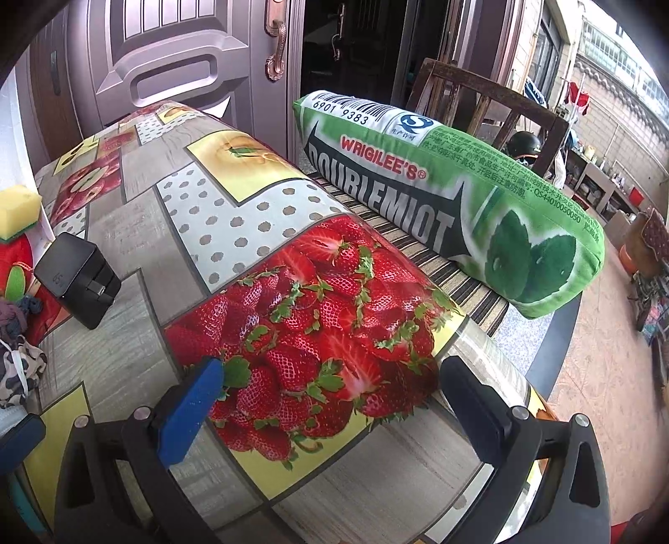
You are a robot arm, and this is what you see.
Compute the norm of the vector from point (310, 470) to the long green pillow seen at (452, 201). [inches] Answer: About 14.2 in, straight-line.
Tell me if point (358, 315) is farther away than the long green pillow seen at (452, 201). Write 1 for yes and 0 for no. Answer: 0
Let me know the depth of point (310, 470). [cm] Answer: Looks like 8.2 cm.
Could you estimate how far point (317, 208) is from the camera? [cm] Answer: Roughly 16.7 cm.
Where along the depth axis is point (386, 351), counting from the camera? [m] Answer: About 0.114 m from the camera.
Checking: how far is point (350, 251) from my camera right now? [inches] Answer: Looks like 5.7 in.
